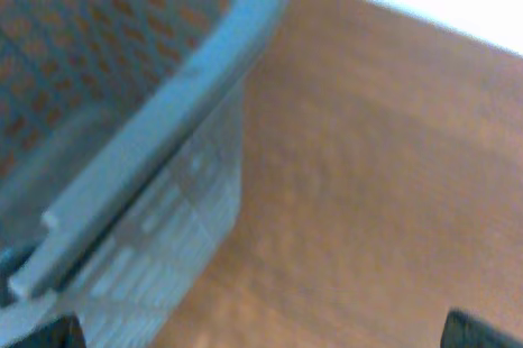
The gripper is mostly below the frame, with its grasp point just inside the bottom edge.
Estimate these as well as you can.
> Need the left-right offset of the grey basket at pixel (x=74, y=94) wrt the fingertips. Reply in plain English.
The off-center distance of the grey basket at pixel (x=74, y=94) from the gripper centerline is 21.6 centimetres left.
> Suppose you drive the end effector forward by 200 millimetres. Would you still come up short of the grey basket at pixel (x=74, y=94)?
Yep.
